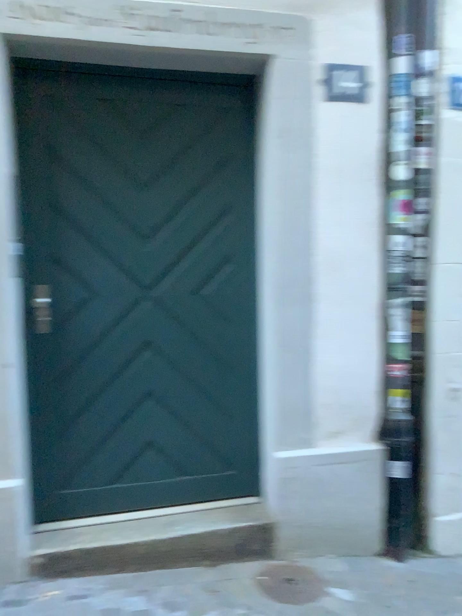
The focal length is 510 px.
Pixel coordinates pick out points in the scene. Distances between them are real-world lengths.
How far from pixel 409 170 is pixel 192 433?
5.13ft

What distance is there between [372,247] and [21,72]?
1723 millimetres

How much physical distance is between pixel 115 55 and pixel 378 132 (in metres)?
1.20

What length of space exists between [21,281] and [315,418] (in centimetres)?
141

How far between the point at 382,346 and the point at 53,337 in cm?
149

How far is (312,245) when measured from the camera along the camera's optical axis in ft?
7.42

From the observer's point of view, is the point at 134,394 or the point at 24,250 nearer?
the point at 24,250

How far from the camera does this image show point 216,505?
241 centimetres

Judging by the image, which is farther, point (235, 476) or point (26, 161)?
point (235, 476)

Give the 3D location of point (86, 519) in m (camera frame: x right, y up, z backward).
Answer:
(-0.62, -0.95, -2.23)

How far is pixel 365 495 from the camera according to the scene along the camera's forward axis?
2.35 m

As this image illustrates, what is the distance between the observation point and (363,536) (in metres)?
2.34

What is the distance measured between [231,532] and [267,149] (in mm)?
1736

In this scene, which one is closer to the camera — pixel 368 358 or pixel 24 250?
pixel 24 250

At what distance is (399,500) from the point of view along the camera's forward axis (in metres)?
2.38

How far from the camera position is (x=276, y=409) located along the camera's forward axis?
244cm

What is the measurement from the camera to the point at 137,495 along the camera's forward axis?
240cm

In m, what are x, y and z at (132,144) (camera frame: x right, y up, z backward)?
(-0.44, 0.71, -2.32)

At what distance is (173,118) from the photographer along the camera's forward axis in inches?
92.8

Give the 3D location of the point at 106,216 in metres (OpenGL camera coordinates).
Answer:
(-0.56, 0.38, -2.31)

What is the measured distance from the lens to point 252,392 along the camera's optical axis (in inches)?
96.0
